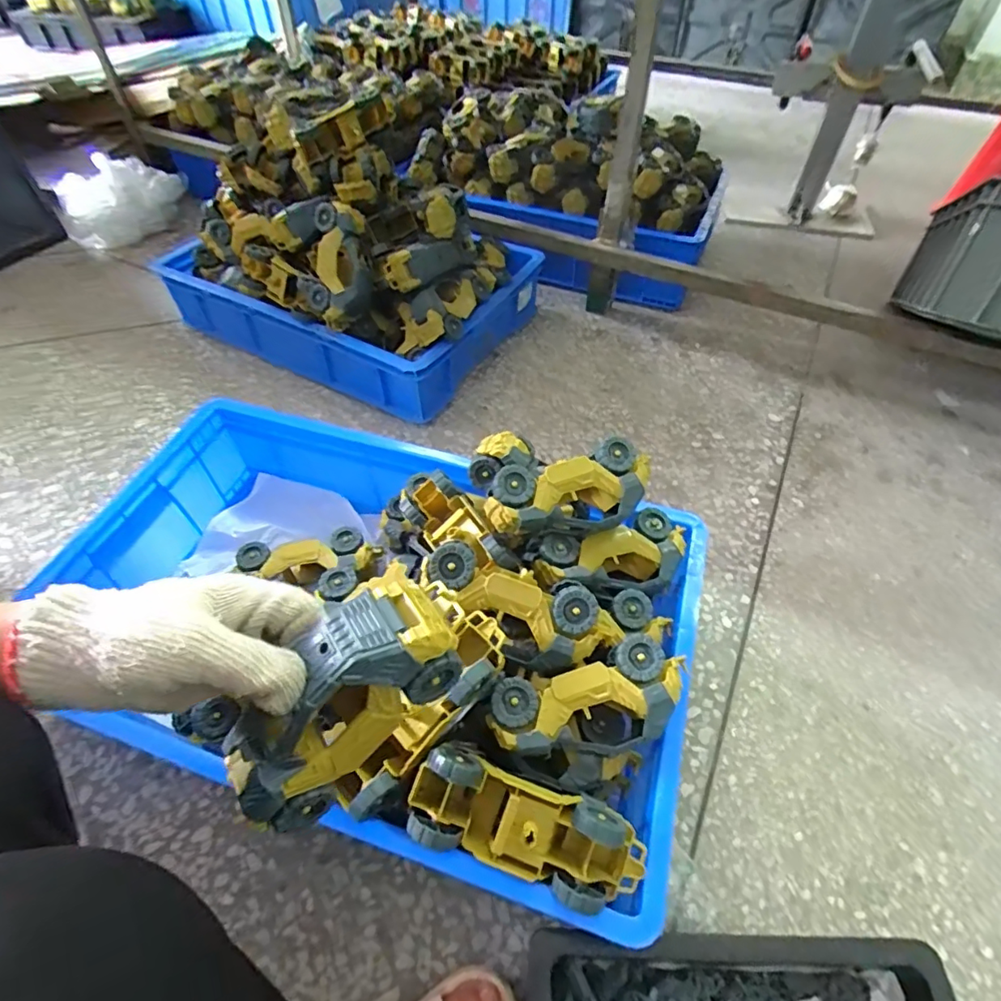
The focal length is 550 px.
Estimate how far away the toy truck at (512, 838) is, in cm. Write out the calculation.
Endpoints: (414, 777), (644, 877)
True span ≈ 18.2 cm
Span in pixels = sqrt((644 - 414)^2 + (877 - 777)^2) = 251 px
Depth = focal length * true span / span in pixels = 550 * 18.2 / 251 = 39.9 cm
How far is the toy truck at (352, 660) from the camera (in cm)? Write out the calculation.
Endpoints: (238, 800), (435, 604)
True span ≈ 16.2 cm
Span in pixels = sqrt((435 - 238)^2 + (800 - 604)^2) = 278 px
Depth = focal length * true span / span in pixels = 550 * 16.2 / 278 = 32.1 cm
